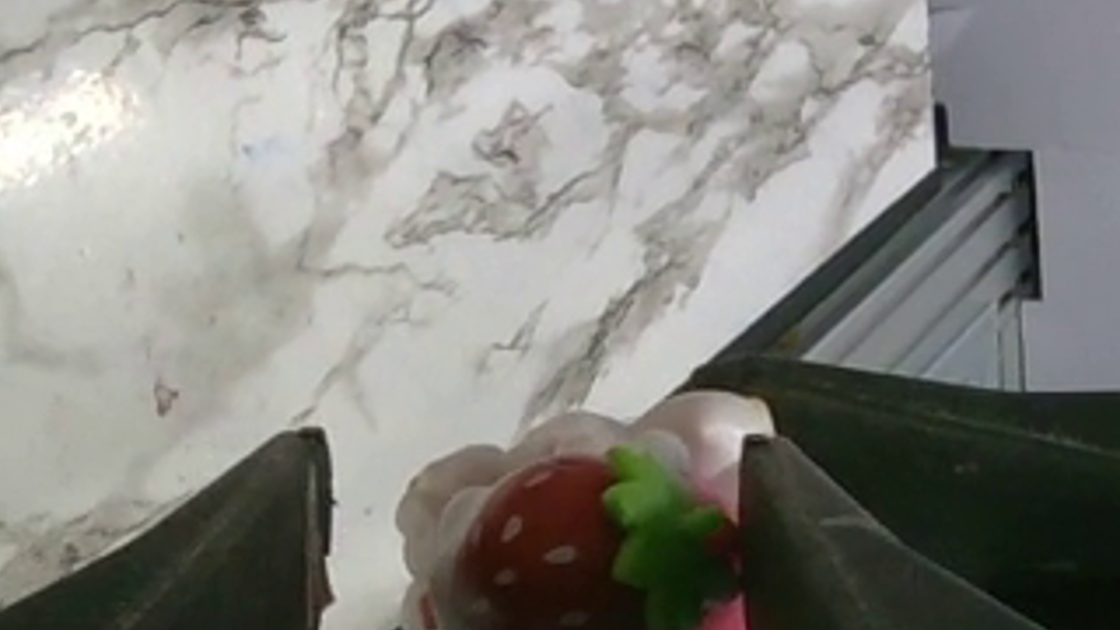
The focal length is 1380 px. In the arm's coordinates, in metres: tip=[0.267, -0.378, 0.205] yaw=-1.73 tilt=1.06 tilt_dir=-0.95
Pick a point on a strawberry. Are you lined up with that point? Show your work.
Strawberry: at (589, 572)
Going straight down, the gripper lands at: (528, 466)
Gap right in the image ≈ -0.009 m (measured parallel to the ground, though from here the point appears right of the landing spot)
Gap up in the image ≈ -0.005 m
Image right, in the arm's axes = (cos(yaw), sin(yaw)) = (cos(-1.73), sin(-1.73)) = (-0.159, -0.987)
Image up, in the arm's axes = (-sin(yaw), cos(yaw)) = (0.987, -0.159)
Move = gap right × image right + gap up × image up = -0.009 × (-0.159, -0.987) + (-0.005) × (0.987, -0.159) = (-0.004, 0.010) m
New position = tip + move = (0.267, -0.378) + (-0.004, 0.010) = (0.263, -0.368) m
Length of the move = √((-0.004)² + 0.010²) = 0.011 m
Lined up (within 0.02 m)? 0.011 < 0.02, so yes
